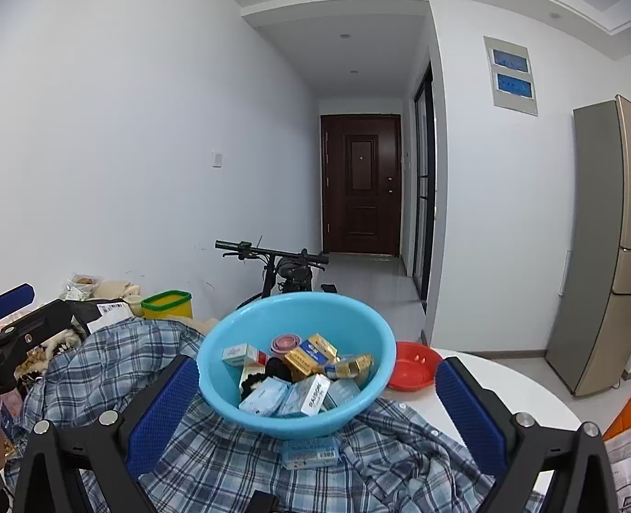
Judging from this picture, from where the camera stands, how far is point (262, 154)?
6.774ft

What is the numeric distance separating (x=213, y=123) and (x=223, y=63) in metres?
0.432

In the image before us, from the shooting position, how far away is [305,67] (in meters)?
2.679

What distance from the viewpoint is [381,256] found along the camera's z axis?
4374 millimetres

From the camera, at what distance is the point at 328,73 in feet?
9.507

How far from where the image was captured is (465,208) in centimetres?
145.0

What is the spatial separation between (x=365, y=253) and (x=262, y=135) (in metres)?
2.848

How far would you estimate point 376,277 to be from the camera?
3409mm

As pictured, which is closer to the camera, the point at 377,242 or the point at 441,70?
the point at 441,70

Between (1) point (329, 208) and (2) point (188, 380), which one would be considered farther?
(1) point (329, 208)

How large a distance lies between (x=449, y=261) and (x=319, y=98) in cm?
351.4

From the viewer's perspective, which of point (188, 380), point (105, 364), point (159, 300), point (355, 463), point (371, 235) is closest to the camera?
point (188, 380)

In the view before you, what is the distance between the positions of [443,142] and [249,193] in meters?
1.316

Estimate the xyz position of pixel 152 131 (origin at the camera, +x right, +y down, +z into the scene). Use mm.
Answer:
(-657, -521, 931)

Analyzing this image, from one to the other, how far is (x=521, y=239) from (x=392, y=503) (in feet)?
5.567

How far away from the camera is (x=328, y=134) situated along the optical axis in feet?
13.447

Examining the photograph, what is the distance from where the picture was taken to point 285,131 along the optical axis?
8.333 feet

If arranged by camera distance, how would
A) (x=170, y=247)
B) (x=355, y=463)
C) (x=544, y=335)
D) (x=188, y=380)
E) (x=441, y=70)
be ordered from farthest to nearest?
(x=544, y=335)
(x=441, y=70)
(x=170, y=247)
(x=355, y=463)
(x=188, y=380)

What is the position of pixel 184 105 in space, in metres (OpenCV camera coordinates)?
(-0.615, -0.725, 1.098)

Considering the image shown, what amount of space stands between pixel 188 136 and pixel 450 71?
1.487 meters

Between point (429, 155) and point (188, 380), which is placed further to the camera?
point (429, 155)

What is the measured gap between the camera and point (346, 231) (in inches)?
174.26

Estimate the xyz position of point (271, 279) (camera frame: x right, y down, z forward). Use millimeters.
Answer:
(-191, 101, 1215)
